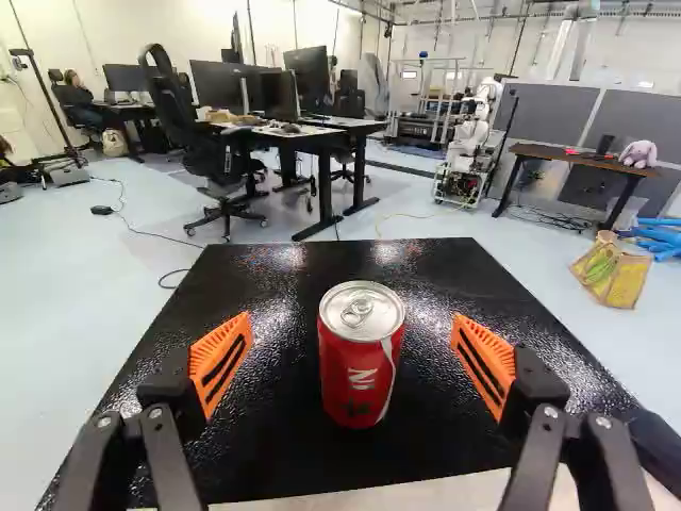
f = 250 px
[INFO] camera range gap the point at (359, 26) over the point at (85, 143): 175 cm.
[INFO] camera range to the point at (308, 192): 306 cm.
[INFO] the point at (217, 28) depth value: 456 cm.
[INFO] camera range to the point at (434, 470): 18 cm.
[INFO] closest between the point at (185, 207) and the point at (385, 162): The point at (185, 207).
